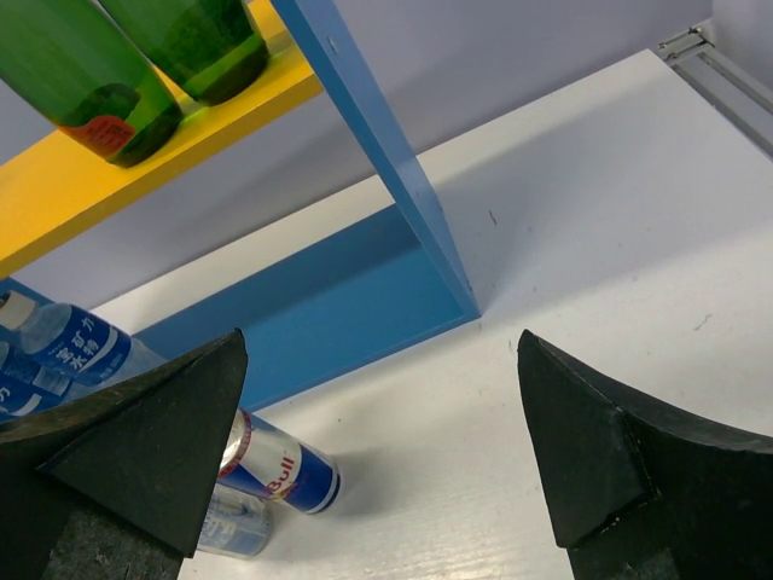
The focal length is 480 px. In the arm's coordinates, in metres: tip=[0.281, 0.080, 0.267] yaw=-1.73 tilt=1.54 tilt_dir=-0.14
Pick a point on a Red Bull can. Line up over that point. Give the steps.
Red Bull can: pixel (275, 465)
Spot straight below the gripper: (558, 519)
Error right in the picture ≈ -0.178 m
Error up in the picture ≈ 0.032 m
Picture right, in the arm's axes = (cos(yaw), sin(yaw)) = (cos(-1.73), sin(-1.73)) = (-0.159, -0.987)
Picture up, in the arm's axes = (-sin(yaw), cos(yaw)) = (0.987, -0.159)
Move = error right * picture right + error up * picture up = -0.178 * (-0.159, -0.987) + 0.032 * (0.987, -0.159) = (0.060, 0.171) m
Goal = tip + move = (0.281, 0.080) + (0.060, 0.171) = (0.341, 0.251) m
Distance to move = sqrt(0.060^2 + 0.171^2) = 0.181 m
Lined up already (within 0.02 m)? 0.181 >= 0.02, so no
